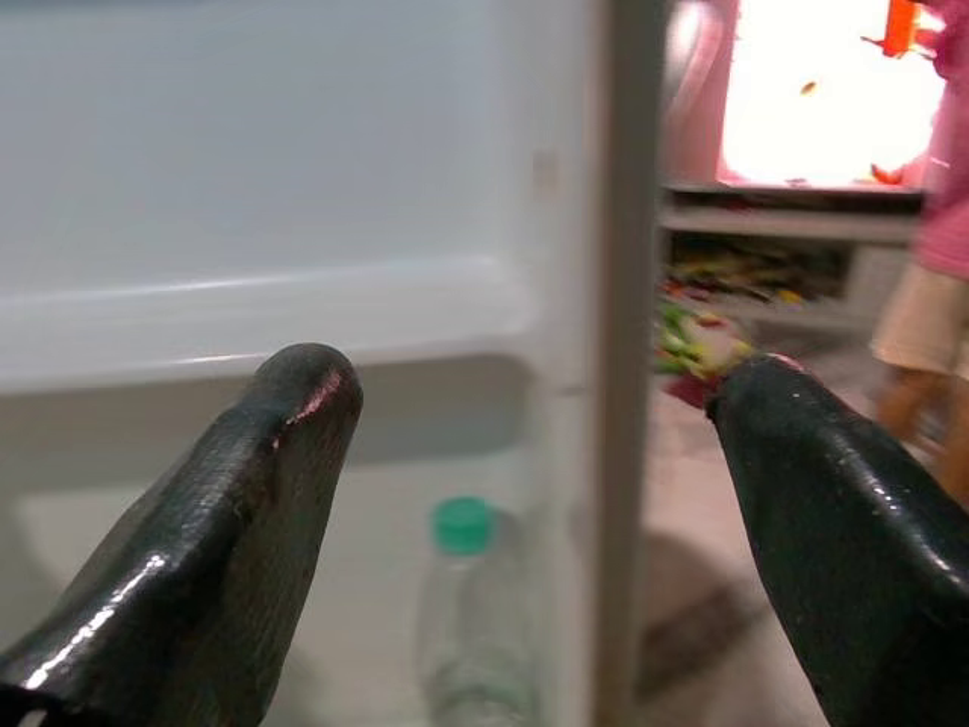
lens-to-teal cap distance: 28 centimeters
width of the teal cap: 3 centimeters
depth at the bottle: 32 centimeters
